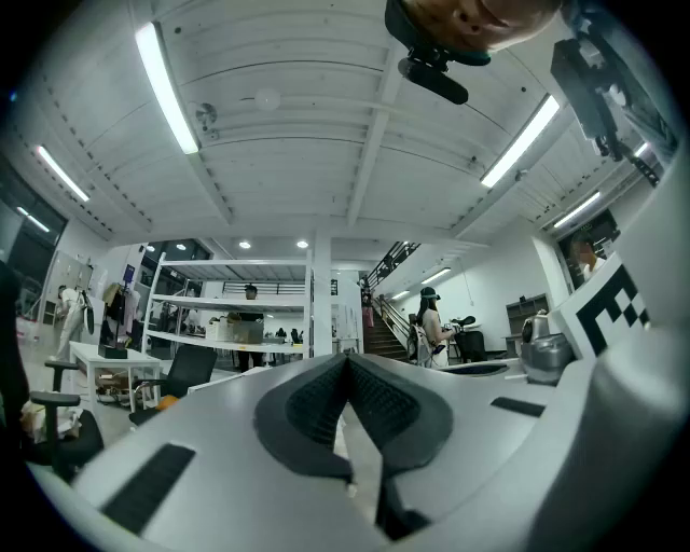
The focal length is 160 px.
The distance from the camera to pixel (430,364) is 1.414 metres.
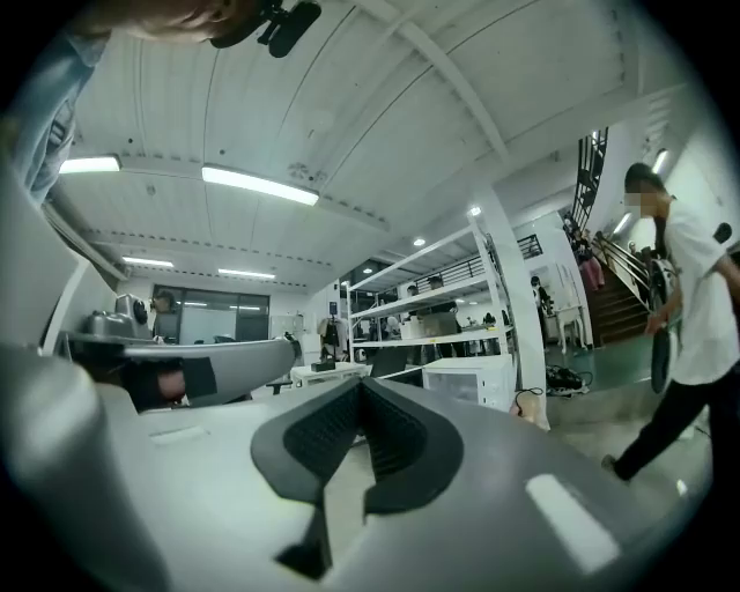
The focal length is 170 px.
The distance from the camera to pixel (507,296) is 1.359 metres.
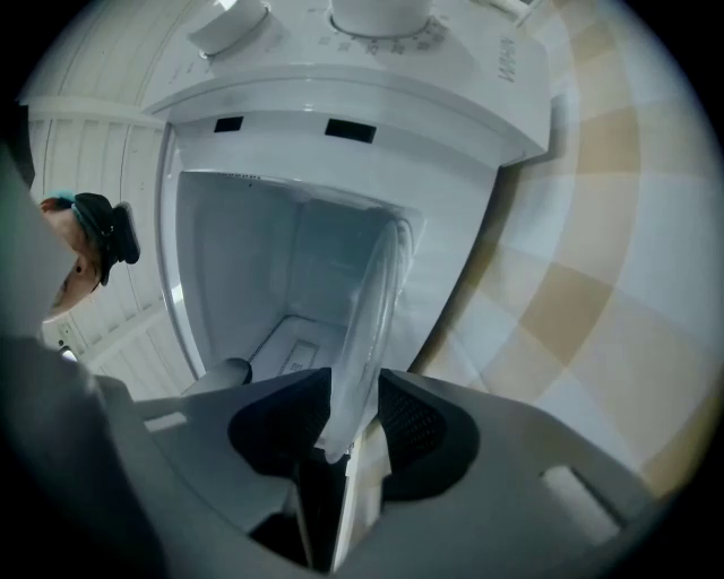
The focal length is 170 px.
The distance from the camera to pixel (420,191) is 0.077 metres.
